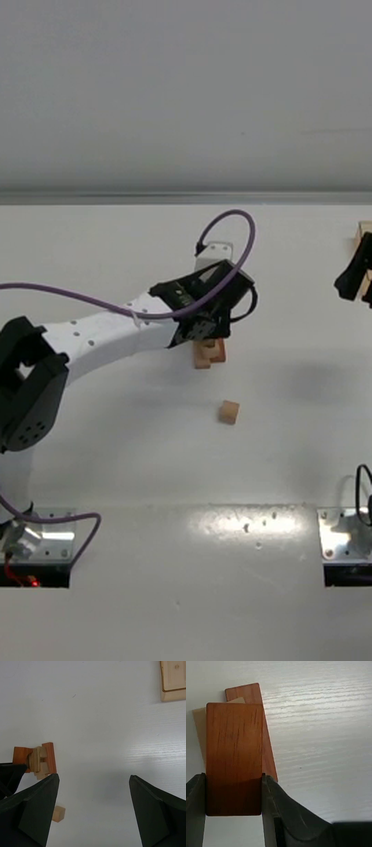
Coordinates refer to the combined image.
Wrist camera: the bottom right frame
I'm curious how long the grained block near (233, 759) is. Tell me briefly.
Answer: The physical length of the grained block near (233, 759) comes to roughly 5.9 cm.
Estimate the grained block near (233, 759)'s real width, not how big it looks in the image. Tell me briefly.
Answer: Measured across, the grained block near (233, 759) comes to 2.9 cm.
